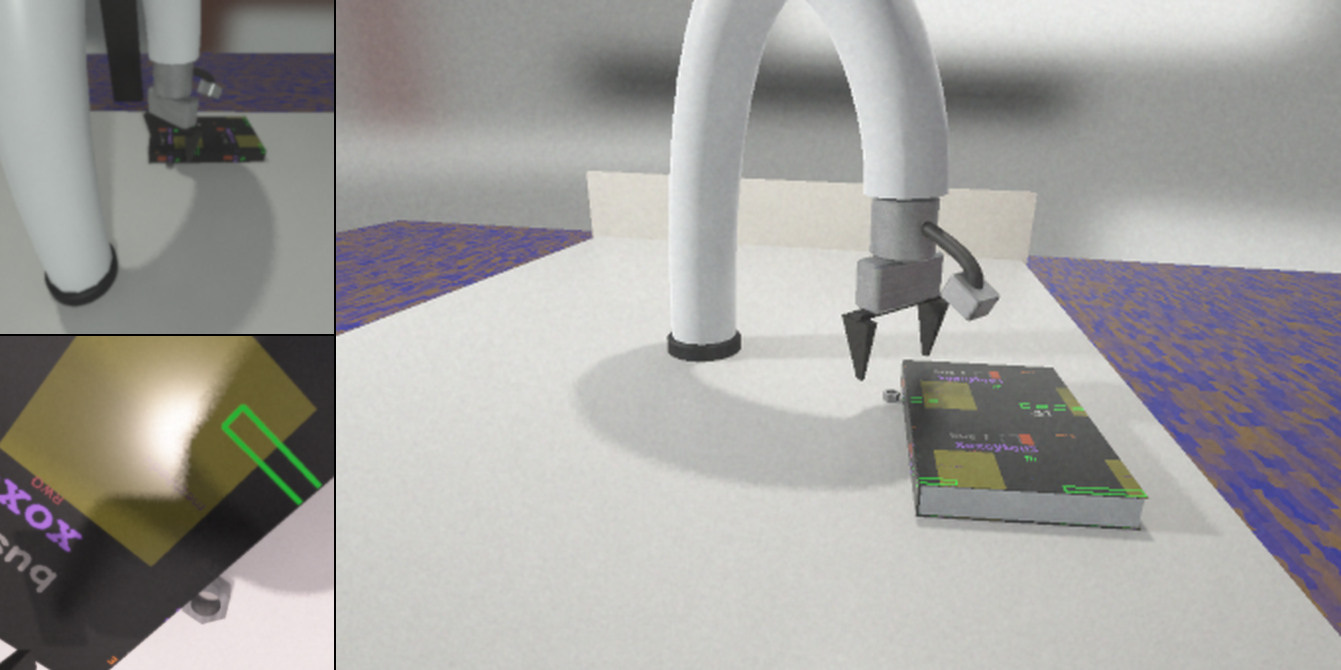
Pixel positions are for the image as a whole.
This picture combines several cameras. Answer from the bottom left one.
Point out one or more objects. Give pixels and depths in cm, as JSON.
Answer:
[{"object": "nut", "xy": [211, 609], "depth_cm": 14.9}]

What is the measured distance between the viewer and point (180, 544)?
11.4cm

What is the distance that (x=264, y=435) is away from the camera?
0.098 metres

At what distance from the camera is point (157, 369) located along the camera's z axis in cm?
9.8

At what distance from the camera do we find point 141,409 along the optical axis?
10.2 centimetres

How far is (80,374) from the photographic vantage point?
0.102 meters

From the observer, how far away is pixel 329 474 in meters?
0.099

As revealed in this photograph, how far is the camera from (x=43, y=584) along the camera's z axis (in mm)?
127
